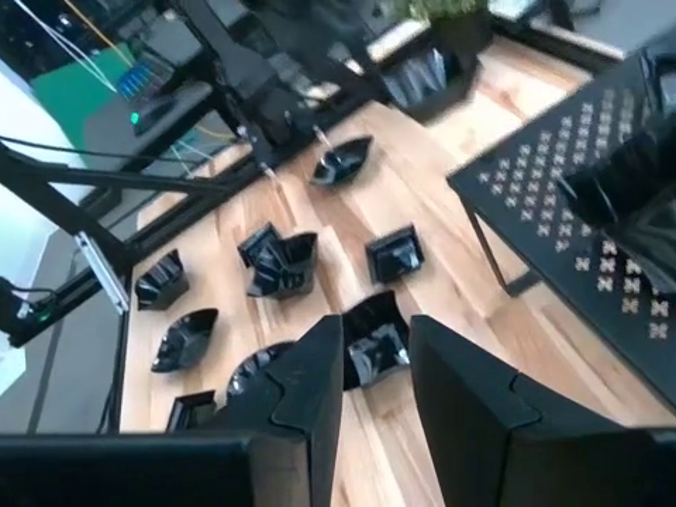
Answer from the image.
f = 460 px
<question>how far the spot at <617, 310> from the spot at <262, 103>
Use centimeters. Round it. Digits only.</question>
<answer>62</answer>
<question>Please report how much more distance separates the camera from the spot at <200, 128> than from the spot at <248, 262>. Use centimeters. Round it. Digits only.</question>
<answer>43</answer>
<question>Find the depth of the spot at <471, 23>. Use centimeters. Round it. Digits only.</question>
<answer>64</answer>
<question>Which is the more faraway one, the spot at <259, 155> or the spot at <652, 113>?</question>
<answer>spot at <259, 155></answer>
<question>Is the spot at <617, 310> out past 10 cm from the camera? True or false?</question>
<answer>true</answer>
